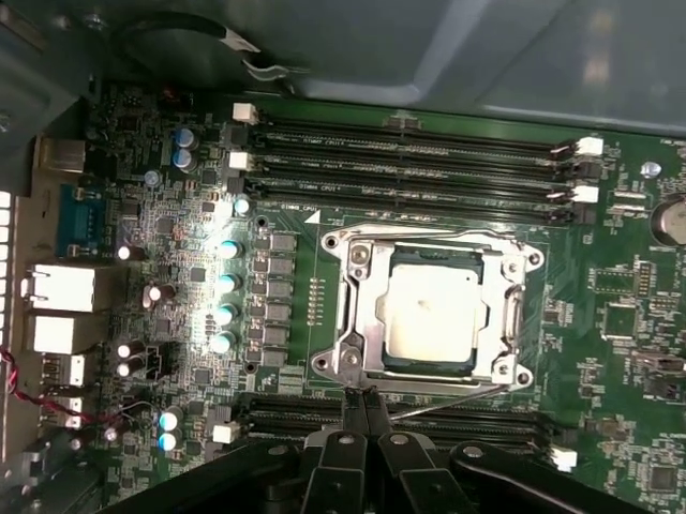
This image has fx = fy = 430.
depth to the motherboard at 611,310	20 cm
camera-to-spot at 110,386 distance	19 cm
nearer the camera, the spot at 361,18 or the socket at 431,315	The spot at 361,18
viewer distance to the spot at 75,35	14 cm
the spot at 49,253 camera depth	17 cm
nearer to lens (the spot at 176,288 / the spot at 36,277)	The spot at 36,277
